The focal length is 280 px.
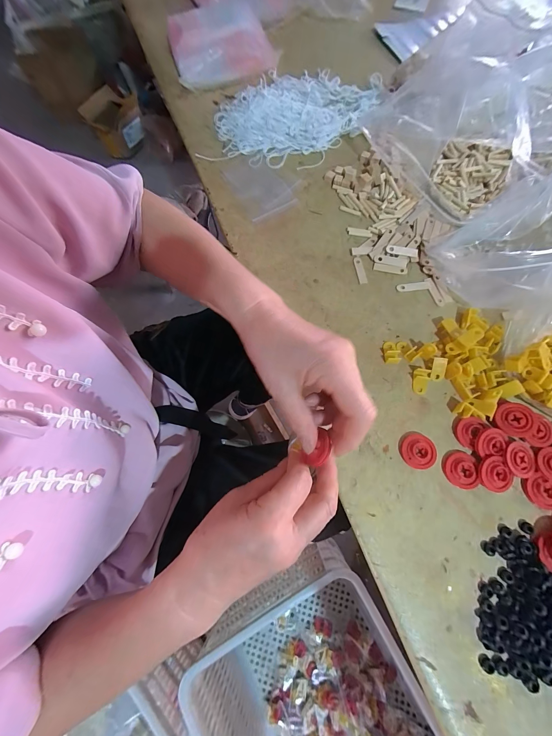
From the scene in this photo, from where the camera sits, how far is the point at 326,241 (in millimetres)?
365

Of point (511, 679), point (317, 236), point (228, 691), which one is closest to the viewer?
point (511, 679)

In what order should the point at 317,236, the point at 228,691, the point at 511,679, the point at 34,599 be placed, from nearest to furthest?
the point at 34,599
the point at 511,679
the point at 317,236
the point at 228,691

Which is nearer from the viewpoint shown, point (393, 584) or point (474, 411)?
point (393, 584)

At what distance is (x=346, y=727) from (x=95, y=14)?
2.825 metres

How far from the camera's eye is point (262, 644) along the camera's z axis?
81.6cm

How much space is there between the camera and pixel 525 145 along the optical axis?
0.330m

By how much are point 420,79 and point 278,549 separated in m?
0.554

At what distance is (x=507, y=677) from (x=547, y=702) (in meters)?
0.031

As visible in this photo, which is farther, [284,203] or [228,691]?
[228,691]

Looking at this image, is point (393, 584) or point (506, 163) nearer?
point (393, 584)

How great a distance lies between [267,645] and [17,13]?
2912mm

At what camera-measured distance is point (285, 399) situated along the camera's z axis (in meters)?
0.218

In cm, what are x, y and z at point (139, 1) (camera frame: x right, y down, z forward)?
(-25.3, -67.9, 51.8)

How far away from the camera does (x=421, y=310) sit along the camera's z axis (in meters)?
0.329

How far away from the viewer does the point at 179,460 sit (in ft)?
1.219

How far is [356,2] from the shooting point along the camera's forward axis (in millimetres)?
508

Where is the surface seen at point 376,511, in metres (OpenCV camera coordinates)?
(0.094, 0.134, 0.262)

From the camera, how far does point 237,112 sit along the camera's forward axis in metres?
0.424

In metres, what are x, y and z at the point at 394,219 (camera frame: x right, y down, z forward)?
(0.154, -0.193, 0.363)

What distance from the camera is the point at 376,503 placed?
0.866 ft

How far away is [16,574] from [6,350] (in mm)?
155

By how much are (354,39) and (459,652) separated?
0.876 meters
